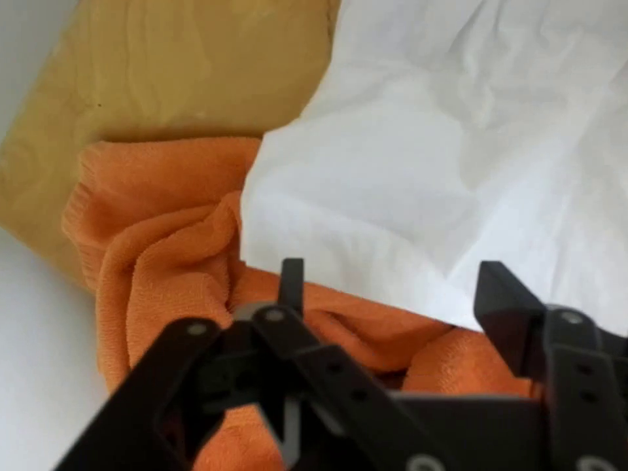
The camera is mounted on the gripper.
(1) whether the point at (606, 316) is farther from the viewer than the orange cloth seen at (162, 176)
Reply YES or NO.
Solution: NO
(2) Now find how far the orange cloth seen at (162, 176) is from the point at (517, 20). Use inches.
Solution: around 7.4 in
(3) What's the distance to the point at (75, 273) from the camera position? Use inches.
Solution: around 15.0 in
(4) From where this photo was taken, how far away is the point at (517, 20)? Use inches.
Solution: around 7.0 in
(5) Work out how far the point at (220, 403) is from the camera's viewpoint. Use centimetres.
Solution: around 11.5 cm
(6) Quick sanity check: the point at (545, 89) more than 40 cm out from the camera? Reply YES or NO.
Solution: NO
